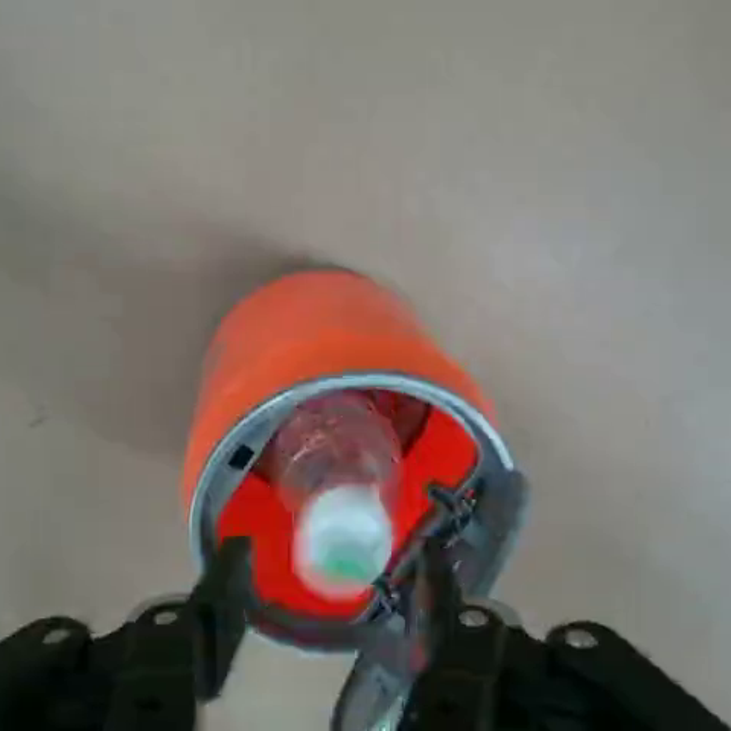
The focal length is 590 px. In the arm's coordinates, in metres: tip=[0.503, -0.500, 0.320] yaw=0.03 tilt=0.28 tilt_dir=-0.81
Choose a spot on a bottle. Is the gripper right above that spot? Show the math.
Bottle: at (334, 448)
Where the gripper would land: (285, 304)
Error right in the image ≈ 0.011 m
Error up in the image ≈ -0.015 m
Image right, in the arm's axes = (cos(yaw), sin(yaw)) = (cos(0.03), sin(0.03)) = (1.000, 0.030)
Image up, in the arm's axes = (-sin(yaw), cos(yaw)) = (-0.030, 1.000)
Move = error right × image right + error up × image up = 0.011 × (1.000, 0.030) + (-0.015) × (-0.030, 1.000) = (0.011, -0.015) m
New position = tip + move = (0.503, -0.500) + (0.011, -0.015) = (0.514, -0.515) m
Length of the move = √(0.011² + (-0.015)²) = 0.019 m
Lined up (within 0.02 m)? 0.019 < 0.02, so yes
